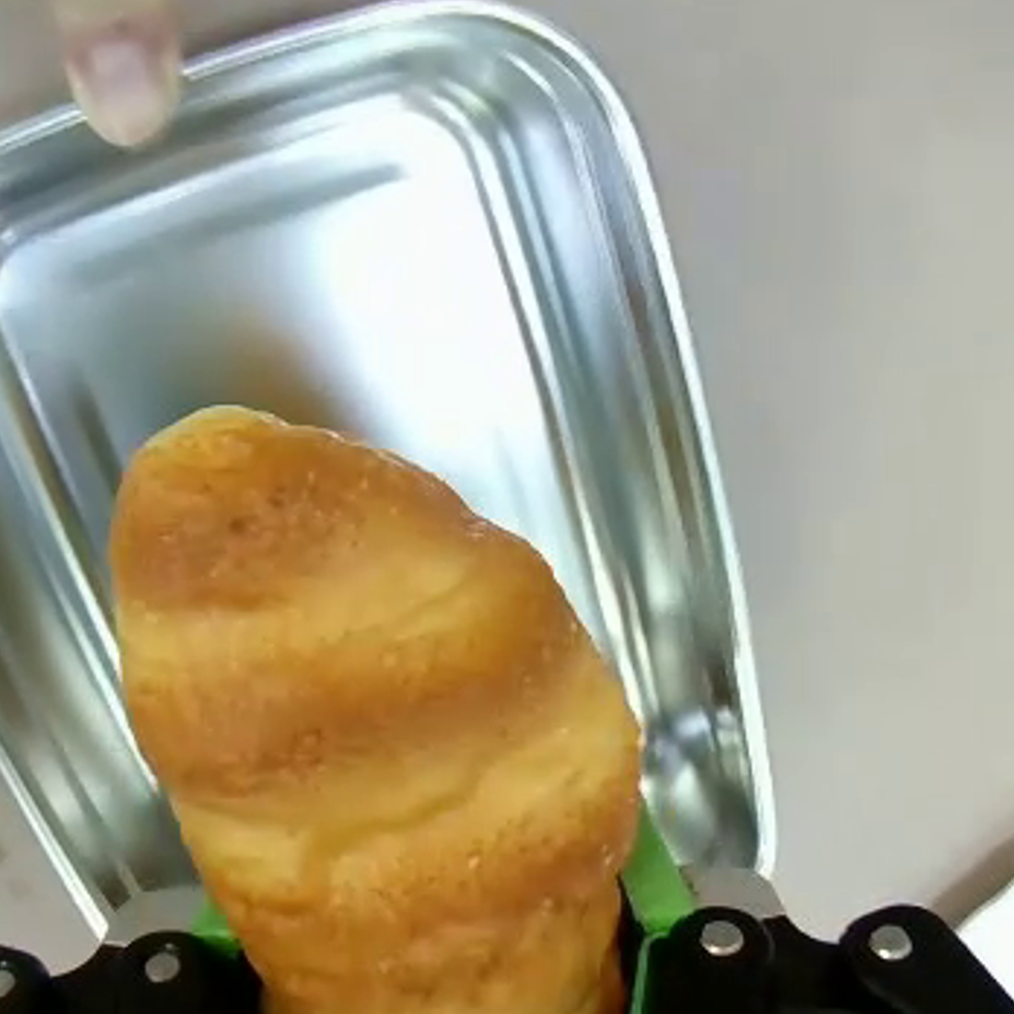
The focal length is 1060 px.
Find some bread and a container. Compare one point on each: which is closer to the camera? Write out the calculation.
Bread: pixel (386, 782), depth ≈ 9.7 cm
Container: pixel (310, 260), depth ≈ 19.6 cm
Comparison: 9.7 < 19.6
Closer: bread
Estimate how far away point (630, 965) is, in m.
0.110
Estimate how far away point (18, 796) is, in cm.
17.0
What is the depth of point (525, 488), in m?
0.217
